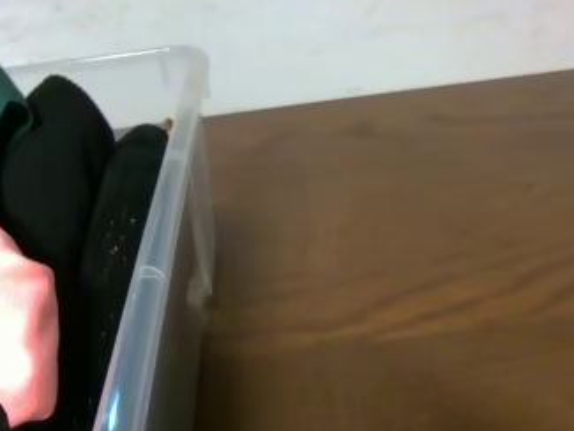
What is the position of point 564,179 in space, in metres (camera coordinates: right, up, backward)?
(0.215, 0.028, -0.442)

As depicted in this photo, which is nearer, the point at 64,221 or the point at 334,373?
the point at 64,221

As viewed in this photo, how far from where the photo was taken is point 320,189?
1.536 ft

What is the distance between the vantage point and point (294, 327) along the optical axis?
1.119ft

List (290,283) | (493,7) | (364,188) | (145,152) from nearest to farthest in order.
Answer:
(145,152), (290,283), (364,188), (493,7)

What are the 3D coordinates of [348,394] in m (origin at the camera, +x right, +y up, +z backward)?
(0.032, -0.094, -0.295)

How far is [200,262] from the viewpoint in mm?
331

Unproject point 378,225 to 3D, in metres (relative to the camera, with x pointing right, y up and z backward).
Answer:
(0.067, -0.007, -0.419)

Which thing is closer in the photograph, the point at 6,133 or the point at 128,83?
the point at 6,133

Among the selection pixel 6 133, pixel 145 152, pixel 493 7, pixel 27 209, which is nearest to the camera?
pixel 27 209

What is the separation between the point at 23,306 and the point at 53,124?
13.7 centimetres

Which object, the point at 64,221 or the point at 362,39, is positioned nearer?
the point at 64,221

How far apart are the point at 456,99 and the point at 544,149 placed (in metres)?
0.125

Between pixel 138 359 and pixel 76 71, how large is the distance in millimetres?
272

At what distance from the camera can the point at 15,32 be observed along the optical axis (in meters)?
0.560

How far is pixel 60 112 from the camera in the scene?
290mm

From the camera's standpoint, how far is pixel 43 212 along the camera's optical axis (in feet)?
0.798

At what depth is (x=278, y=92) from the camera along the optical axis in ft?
1.998

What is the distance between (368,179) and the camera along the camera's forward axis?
1.551ft

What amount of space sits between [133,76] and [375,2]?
11.43 inches

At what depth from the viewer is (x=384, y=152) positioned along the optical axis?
507 mm

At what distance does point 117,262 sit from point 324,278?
0.172 m

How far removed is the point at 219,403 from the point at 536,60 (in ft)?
1.649
